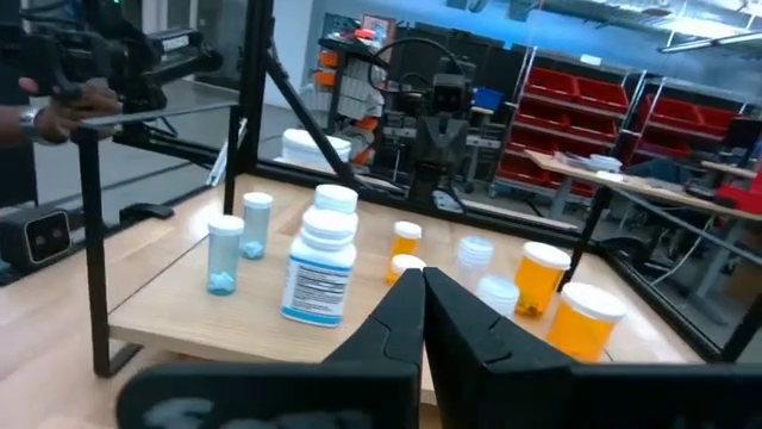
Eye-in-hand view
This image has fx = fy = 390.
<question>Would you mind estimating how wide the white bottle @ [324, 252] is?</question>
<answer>My estimate is 4.6 centimeters.</answer>
